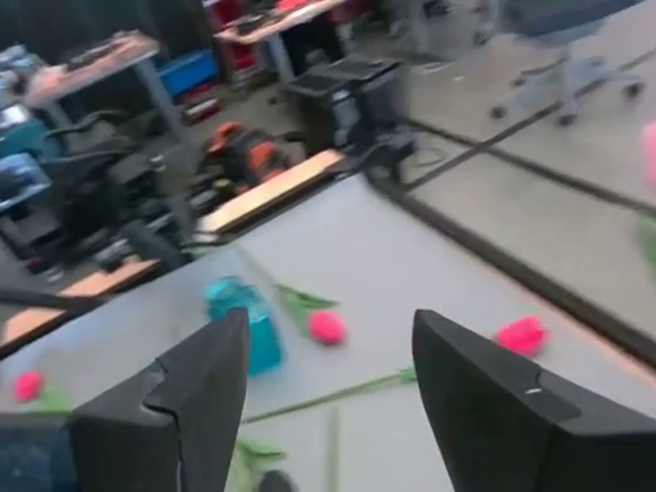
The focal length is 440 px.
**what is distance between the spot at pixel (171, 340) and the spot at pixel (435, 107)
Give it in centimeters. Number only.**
275

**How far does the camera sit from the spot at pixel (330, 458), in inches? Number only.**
17

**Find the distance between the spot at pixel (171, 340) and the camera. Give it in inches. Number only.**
25

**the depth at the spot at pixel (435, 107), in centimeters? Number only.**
300

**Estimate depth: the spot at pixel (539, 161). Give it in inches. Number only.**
85

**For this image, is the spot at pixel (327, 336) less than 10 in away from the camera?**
No.

